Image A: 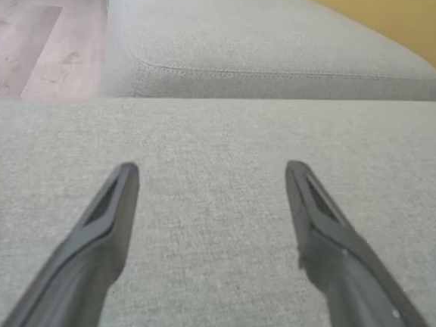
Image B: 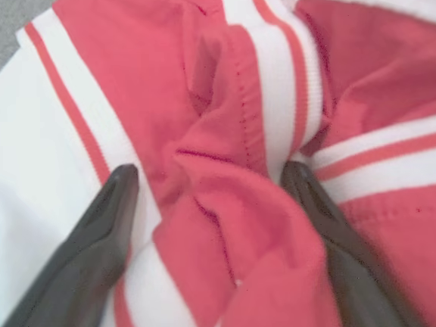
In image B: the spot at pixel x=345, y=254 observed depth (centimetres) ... 7.3
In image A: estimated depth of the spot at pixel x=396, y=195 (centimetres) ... 20.5
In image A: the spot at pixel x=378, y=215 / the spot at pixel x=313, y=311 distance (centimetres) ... 7.2
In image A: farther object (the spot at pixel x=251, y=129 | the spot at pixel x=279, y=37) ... spot at pixel x=279, y=37
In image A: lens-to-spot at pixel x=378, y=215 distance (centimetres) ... 18.7
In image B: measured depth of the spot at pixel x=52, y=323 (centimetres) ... 6.1
